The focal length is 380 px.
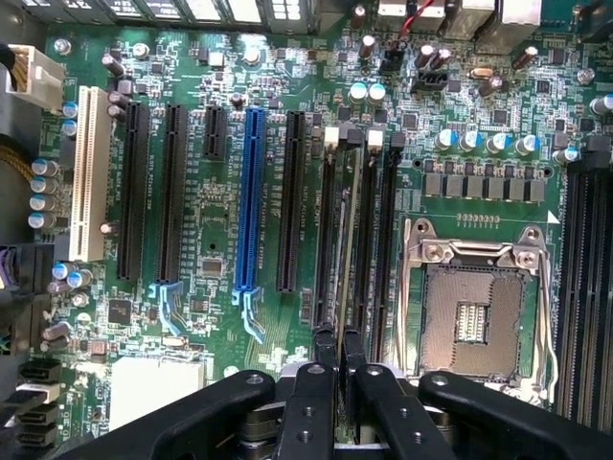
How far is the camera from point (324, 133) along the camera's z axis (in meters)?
0.19

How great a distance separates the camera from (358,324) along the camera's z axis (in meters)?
0.19

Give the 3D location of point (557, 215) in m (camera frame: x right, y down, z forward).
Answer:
(0.129, -0.010, 0.191)

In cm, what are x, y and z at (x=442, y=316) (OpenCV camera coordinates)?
(7.0, 4.2, 19.1)

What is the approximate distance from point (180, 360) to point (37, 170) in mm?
121

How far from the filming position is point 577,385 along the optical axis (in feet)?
0.62

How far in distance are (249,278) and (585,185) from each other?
17.5 centimetres

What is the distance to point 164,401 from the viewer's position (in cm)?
18.7

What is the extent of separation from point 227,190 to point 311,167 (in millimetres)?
45

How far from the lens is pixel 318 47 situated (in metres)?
0.19

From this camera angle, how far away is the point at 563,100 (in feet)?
0.62

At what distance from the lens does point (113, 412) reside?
7.33 inches

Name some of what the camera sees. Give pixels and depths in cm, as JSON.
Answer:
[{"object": "cpu socket", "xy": [474, 317], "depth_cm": 19.1}, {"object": "ram", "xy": [345, 241], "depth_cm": 18.9}]

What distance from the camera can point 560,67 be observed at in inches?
7.49
